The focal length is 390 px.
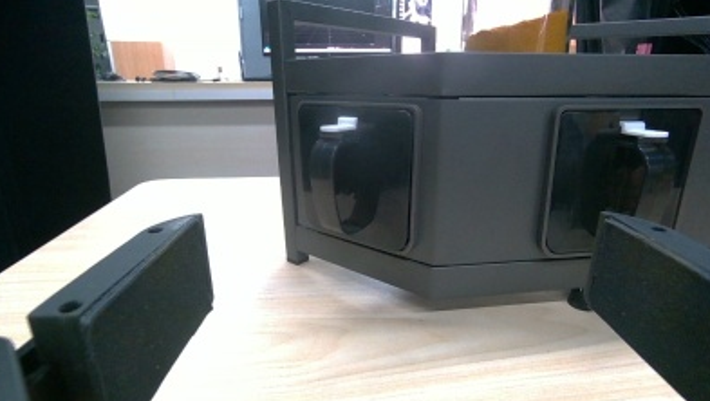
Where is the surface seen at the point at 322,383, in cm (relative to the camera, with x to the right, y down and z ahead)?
(-1.3, 7.3, 15.6)

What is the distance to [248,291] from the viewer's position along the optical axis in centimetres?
22.6

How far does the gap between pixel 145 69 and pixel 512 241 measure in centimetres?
381.9

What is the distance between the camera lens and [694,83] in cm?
18.5

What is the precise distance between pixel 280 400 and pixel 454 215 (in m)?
0.109

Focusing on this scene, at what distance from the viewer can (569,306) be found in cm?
21.2

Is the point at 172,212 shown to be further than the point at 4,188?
No

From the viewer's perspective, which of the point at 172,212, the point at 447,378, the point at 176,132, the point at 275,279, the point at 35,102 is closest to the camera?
the point at 447,378

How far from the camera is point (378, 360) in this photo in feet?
0.558

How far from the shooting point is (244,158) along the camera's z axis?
1584 millimetres

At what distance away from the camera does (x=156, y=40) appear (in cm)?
351.0

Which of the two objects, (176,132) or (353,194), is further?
(176,132)

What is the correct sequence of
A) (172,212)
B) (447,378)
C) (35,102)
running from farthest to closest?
(35,102) > (172,212) > (447,378)

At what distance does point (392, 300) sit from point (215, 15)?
148.63 inches

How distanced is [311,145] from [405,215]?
0.219 feet

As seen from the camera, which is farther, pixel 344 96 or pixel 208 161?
pixel 208 161

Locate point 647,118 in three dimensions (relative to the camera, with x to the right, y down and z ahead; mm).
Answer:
(139, -39, 184)

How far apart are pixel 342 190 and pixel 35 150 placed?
1.273 meters

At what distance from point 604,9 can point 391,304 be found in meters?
1.593

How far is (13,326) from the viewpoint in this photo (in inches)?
7.57

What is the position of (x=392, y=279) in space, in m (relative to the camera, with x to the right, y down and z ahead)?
(0.020, 0.042, 0.210)

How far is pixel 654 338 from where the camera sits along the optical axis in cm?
7.8

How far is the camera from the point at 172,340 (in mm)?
78
